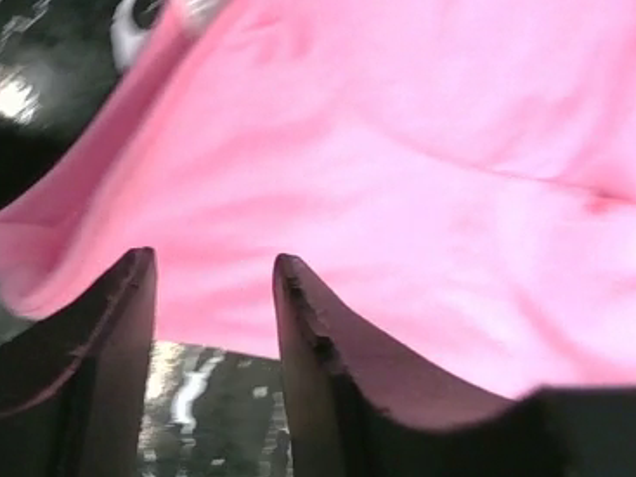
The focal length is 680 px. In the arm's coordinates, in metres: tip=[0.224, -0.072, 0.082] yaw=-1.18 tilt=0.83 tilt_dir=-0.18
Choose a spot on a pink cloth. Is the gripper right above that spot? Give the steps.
Pink cloth: at (480, 89)
Where the gripper would land: (115, 215)
Error right in the image ≈ 0.159 m
Error up in the image ≈ 0.033 m
Image right, in the arm's axes = (cos(yaw), sin(yaw)) = (cos(-1.18), sin(-1.18)) = (0.381, -0.925)
Image up, in the arm's axes = (-sin(yaw), cos(yaw)) = (0.925, 0.381)
Move = error right × image right + error up × image up = 0.159 × (0.381, -0.925) + 0.033 × (0.925, 0.381) = (0.091, -0.135) m
Target = tip + move = (0.224, -0.072) + (0.091, -0.135) = (0.315, -0.207) m
Distance to move = √(0.091² + (-0.135)²) = 0.163 m
Lined up (within 0.02 m)? 0.163 ≥ 0.02, so no
